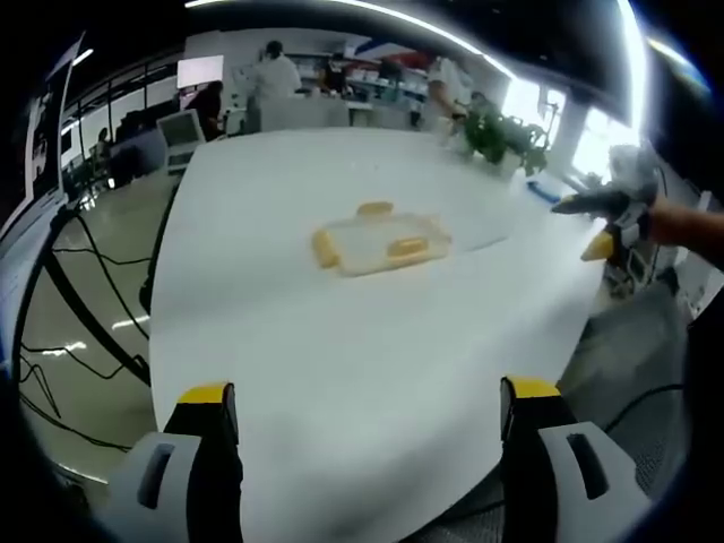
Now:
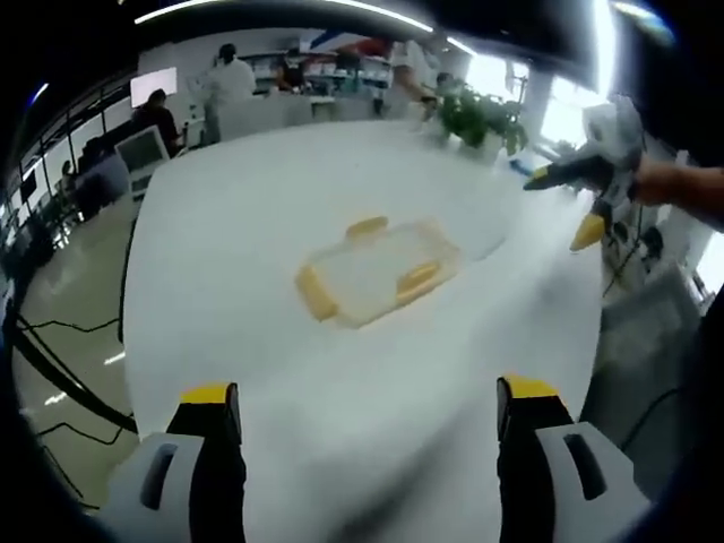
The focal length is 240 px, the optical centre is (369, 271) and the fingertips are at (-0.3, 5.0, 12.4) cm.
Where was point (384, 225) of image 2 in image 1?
[389, 210]
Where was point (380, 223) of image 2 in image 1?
[386, 207]
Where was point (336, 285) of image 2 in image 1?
[342, 246]
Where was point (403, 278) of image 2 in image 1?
[393, 244]
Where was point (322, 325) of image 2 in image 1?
[325, 270]
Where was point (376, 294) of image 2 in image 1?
[372, 257]
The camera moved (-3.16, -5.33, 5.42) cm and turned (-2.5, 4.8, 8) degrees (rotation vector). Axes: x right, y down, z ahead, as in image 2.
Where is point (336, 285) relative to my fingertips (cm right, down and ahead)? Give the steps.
Same point in image 1: (342, 246)
Lens distortion: small
With the camera's turn undone = (342, 246) rotated by (2.5, -4.8, -8) degrees = (317, 240)
Shift in y = 240 − 285 = -45 px
Pixels from centre = 240 − 271 = -31 px
Depth = (focal length × move down − pixels from centre × move ahead) ÷ shift = (240 × (-5.33) − (-31) × 5.42) ÷ (-45) = (-1279.2 − (-168.02)) ÷ (-45) = -1111.18 ÷ (-45) = 24.7 cm
Right of the camera = (x − centre x) × depth ÷ focal length = (336 − 369) × 24.7 ÷ 240 = -3.4 cm
Down from the camera = (y − centre y) × depth ÷ focal length = (285 − 271) × 24.7 ÷ 240 = 1.4 cm
From the fingertips = (right, down, depth) − fingertips = (-3.4, 1.4, 24.7) − (-0.3, 5.0, 12.4) = (-3.1, -3.6, 12.3) cm
Between the fingers? no
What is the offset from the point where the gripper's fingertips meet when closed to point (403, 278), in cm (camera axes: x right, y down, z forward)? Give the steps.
Same point in image 1: (393, 244)
Lens distortion: small
With the camera's turn undone = (393, 244) rotated by (2.5, -4.8, -8) degrees = (368, 232)
Shift in y = 232 − 278 = -46 px
Pixels from centre = 232 − 271 = -39 px
Depth = (focal length × move down − pixels from centre × move ahead) ÷ shift = (240 × (-5.33) − (-39) × 5.42) ÷ (-46) = (-1279.2 − (-211.38)) ÷ (-46) = -1067.82 ÷ (-46) = 23.2 cm
Right of the camera = (x − centre x) × depth ÷ focal length = (403 − 369) × 23.2 ÷ 240 = 3.3 cm
Down from the camera = (y − centre y) × depth ÷ focal length = (278 − 271) × 23.2 ÷ 240 = 0.7 cm
From the fingertips = (right, down, depth) − fingertips = (3.3, 0.7, 23.2) − (-0.3, 5.0, 12.4) = (3.6, -4.3, 10.8) cm
Between the fingers? no
